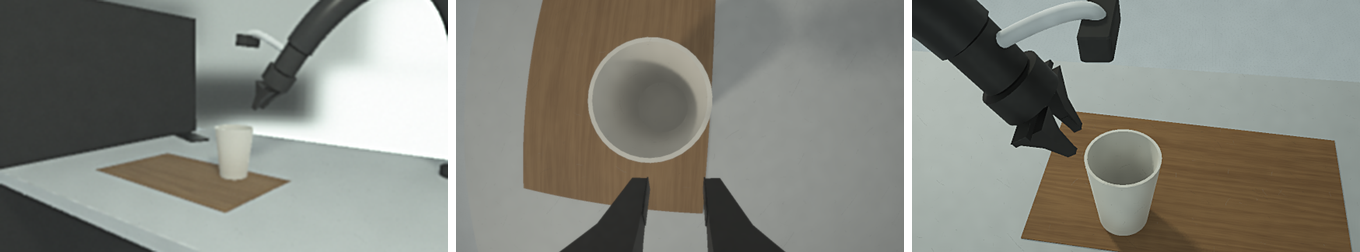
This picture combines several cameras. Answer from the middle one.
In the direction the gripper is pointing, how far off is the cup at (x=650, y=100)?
14.2 centimetres along the approach axis.
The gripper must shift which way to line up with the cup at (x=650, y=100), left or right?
The cup at (x=650, y=100)? left.
